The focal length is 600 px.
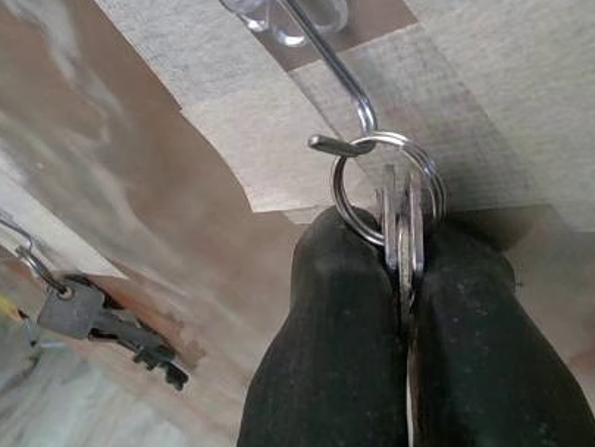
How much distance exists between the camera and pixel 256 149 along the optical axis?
0.368 ft

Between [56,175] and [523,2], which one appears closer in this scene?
[523,2]

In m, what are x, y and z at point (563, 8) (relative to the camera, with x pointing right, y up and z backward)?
(0.028, 0.023, -0.059)

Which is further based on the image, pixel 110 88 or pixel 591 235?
pixel 110 88

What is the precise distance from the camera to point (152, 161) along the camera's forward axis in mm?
141

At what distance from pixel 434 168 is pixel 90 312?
0.711ft

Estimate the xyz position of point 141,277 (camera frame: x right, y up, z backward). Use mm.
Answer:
(-57, -20, -221)

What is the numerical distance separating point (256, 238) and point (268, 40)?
0.064 meters

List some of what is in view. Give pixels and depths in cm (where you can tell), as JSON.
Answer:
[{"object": "hook", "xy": [319, 56]}, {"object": "key ring", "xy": [384, 186]}, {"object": "keys", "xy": [401, 243], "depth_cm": 9.2}]

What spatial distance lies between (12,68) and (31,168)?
56 mm

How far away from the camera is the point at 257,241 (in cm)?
14.5

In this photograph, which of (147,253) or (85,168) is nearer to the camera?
(85,168)

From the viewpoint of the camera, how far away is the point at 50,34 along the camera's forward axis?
0.122 metres

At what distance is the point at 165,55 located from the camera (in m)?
0.105

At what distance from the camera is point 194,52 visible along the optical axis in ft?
0.328

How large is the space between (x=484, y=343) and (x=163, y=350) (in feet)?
0.767

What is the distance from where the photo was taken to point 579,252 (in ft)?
0.283

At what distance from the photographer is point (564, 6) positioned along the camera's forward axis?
0.059m
